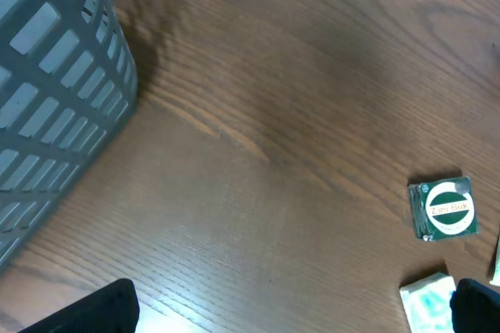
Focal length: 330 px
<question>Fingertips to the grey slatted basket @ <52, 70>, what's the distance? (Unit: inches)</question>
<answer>7.3 inches</answer>
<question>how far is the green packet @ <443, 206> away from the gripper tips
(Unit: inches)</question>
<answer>11.7 inches</answer>
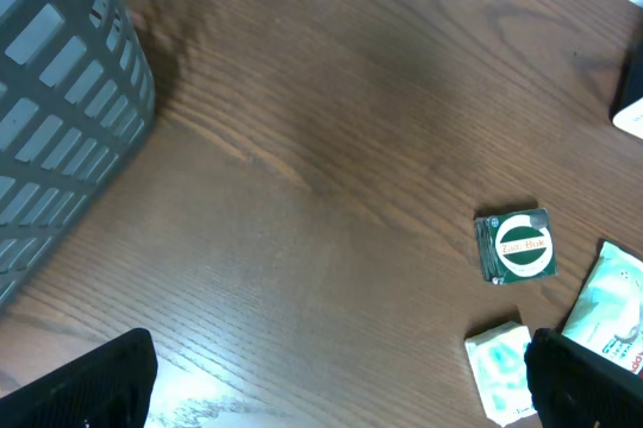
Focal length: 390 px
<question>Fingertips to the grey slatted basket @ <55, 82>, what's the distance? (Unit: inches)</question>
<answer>7.3 inches</answer>
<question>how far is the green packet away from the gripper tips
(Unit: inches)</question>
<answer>11.7 inches</answer>
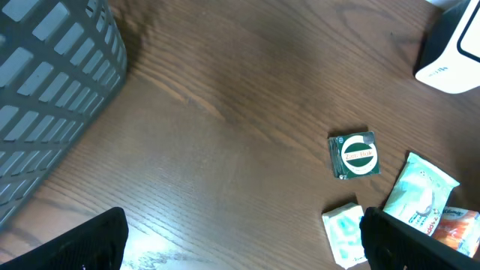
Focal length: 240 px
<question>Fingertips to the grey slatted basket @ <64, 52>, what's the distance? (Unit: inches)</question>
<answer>7.3 inches</answer>
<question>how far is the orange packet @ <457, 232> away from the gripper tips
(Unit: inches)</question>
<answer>15.7 inches</answer>
